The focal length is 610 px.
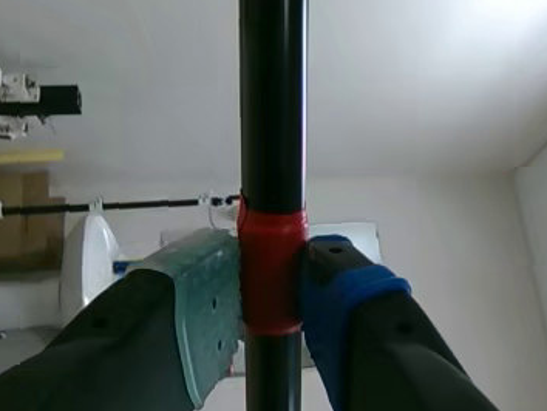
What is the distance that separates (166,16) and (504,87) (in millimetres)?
1163

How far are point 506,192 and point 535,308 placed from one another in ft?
1.820

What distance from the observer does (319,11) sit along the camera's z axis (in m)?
1.663

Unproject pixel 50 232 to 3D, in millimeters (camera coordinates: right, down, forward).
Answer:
(-854, 107, 2398)

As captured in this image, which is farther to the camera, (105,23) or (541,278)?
(541,278)

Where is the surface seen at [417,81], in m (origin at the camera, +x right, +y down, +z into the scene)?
(0.483, -0.414, 2.007)

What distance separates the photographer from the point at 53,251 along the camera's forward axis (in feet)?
7.759

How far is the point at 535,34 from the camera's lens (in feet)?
5.913

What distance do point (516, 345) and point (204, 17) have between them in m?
1.837

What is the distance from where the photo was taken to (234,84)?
1.960 m

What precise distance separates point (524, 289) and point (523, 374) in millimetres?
376

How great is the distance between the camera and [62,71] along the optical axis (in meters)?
1.856

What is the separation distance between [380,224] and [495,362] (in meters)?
0.761

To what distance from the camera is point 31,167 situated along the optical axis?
93.26 inches

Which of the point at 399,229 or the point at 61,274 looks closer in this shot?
the point at 61,274

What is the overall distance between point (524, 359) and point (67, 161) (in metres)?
2.026

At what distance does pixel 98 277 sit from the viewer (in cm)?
227.6

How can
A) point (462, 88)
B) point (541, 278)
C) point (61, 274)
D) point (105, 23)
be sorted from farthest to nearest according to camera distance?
point (541, 278) > point (61, 274) > point (462, 88) > point (105, 23)

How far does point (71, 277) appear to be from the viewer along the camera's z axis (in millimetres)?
2174

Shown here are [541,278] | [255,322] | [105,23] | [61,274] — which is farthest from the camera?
[541,278]

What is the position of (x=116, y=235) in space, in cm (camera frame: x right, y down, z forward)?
(-65.6, 13.0, 260.9)

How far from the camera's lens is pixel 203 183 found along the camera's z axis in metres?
2.635

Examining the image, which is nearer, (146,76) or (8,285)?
(146,76)
